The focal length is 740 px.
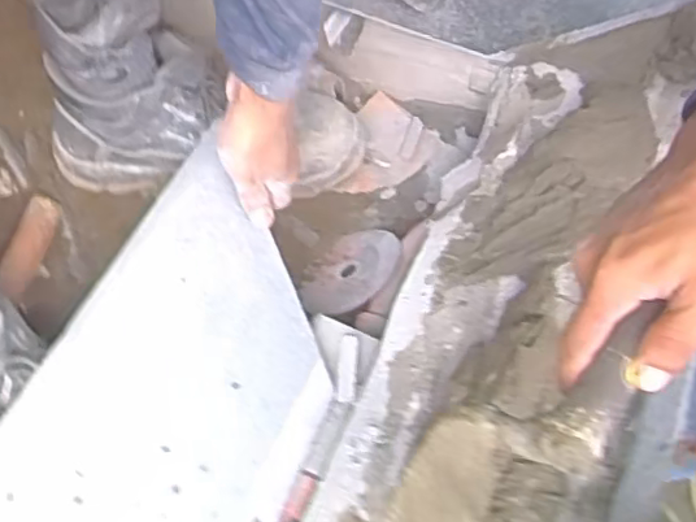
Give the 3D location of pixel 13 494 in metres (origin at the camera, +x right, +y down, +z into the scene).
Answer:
(-0.220, 0.154, 0.486)

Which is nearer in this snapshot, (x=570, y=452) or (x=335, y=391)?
(x=570, y=452)

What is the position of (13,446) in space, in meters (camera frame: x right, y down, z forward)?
(-0.231, 0.128, 0.510)

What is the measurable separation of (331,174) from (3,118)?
1.228 feet

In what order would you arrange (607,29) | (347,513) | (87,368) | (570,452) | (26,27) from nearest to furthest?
(570,452)
(347,513)
(87,368)
(607,29)
(26,27)

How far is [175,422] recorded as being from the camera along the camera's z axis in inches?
20.43

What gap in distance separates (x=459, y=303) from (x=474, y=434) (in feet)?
0.617

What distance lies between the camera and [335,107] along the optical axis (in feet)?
2.336

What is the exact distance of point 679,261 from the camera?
0.338m

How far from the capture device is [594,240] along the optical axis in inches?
14.84

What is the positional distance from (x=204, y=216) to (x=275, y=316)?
114mm

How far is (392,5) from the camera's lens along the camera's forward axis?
658 mm

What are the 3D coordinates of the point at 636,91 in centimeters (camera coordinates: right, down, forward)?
(25.2, -14.8, 64.9)

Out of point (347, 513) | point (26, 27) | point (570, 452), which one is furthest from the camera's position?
point (26, 27)

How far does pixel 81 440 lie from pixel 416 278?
0.268 m

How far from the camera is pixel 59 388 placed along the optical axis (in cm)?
53.4

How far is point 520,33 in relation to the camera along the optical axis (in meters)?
0.638

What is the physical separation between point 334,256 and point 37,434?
11.99 inches

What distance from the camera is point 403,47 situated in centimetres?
74.3

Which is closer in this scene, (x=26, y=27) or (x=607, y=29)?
(x=607, y=29)

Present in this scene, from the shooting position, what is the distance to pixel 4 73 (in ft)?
2.728

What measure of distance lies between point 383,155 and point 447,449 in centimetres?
44.9
